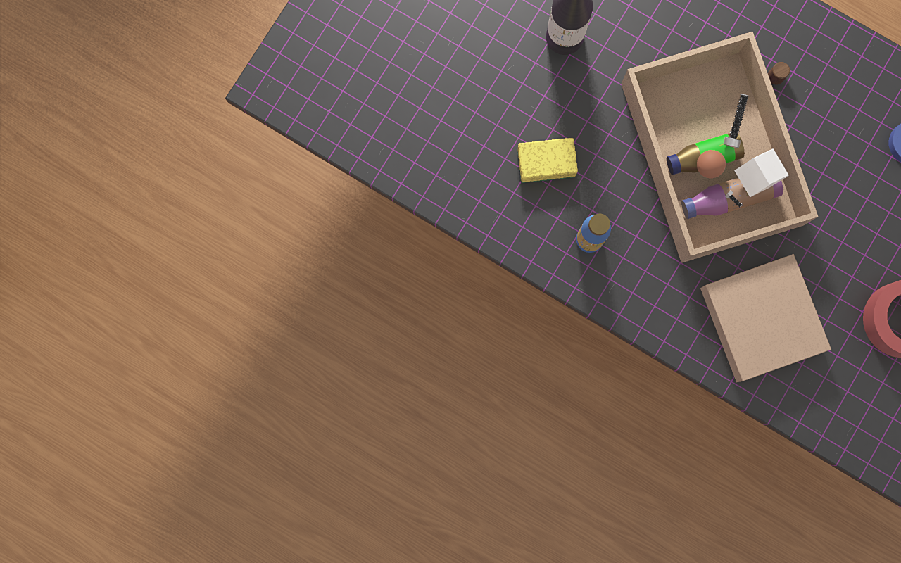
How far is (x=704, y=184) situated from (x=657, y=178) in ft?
0.27

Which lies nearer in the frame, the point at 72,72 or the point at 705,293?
the point at 705,293

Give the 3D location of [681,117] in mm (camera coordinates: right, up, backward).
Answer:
(364, 257, -1847)

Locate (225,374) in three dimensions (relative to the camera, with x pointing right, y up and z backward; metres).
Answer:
(-0.464, -0.191, -2.422)

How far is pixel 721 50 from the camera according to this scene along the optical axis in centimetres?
181.1

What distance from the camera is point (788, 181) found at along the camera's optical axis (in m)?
1.81

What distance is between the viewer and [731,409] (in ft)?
7.88

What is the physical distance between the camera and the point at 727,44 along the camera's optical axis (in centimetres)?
178.9

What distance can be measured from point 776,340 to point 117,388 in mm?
1354

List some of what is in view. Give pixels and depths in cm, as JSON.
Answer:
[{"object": "box", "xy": [765, 318], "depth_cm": 176.6}, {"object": "bottle", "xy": [593, 233], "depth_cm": 169.9}]

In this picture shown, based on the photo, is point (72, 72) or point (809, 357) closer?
point (809, 357)

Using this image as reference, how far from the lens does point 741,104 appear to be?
1768 millimetres

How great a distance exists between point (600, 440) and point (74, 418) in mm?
1079

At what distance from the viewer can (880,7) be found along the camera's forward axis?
98.73 inches

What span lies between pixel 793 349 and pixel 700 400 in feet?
2.16

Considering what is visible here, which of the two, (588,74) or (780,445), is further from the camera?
(780,445)

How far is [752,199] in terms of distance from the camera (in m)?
1.79

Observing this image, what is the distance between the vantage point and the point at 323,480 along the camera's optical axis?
2391 mm
